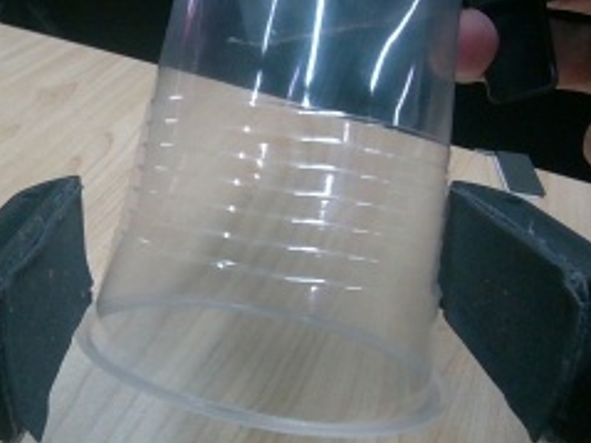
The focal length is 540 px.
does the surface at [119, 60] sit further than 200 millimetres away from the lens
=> yes
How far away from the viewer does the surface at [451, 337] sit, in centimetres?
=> 25.7 centimetres
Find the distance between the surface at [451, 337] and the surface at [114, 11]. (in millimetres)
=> 1231 millimetres
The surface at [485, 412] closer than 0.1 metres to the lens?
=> no
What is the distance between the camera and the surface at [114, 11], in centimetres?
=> 123.0 centimetres
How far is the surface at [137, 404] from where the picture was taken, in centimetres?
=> 20.6 centimetres
